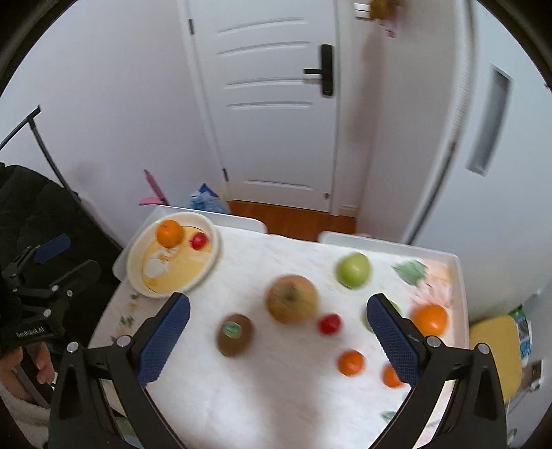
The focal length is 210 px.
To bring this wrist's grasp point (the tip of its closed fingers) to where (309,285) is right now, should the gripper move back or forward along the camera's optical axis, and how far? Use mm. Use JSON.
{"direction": "forward", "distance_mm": 139}

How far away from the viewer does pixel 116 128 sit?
23.32 inches

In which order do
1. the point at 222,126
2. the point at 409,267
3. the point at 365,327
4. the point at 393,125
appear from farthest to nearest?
the point at 222,126 > the point at 393,125 > the point at 409,267 > the point at 365,327

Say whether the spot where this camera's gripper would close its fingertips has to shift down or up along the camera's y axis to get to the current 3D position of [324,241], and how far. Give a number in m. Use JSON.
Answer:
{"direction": "up", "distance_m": 0.026}

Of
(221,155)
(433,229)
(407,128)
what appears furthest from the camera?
(221,155)

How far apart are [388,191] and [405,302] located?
15.99 inches

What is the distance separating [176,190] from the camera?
1.069 m

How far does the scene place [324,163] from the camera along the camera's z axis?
3.846ft

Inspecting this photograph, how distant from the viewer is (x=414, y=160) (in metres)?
0.350

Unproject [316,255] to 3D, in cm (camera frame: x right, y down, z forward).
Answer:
(7.0, 3.4, 36.2)

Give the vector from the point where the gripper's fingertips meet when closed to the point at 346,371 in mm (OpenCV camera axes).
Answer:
(87, 135, 86)

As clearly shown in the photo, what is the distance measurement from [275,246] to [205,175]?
44.21 inches

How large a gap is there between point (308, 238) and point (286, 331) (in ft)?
3.513

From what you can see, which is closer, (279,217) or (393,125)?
(393,125)

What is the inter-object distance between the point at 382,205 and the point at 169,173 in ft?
3.336

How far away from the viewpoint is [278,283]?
0.271 m

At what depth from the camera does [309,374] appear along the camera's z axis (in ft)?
0.776

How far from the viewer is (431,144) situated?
26.1cm

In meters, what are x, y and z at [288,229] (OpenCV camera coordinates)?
(0.077, -0.038, 1.391)

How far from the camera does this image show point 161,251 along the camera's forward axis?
392mm

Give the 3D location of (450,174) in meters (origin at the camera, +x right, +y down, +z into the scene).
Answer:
(0.293, -0.102, 0.257)

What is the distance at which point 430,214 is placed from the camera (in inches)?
12.97

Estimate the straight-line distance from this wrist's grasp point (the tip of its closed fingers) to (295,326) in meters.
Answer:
0.185

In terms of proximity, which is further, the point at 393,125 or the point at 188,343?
the point at 393,125

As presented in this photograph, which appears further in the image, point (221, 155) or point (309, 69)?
point (221, 155)

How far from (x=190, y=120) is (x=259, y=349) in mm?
1221

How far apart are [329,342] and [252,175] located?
4.217 ft
